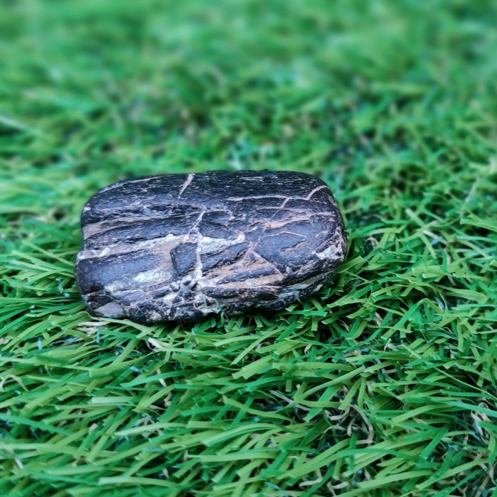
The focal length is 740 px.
### Exceeds 5 cm in width: the rock?
no

### What is the true length of the rock, not its size in pixels in centimeters? Tell me briefly.
My estimate is 6.2 cm.

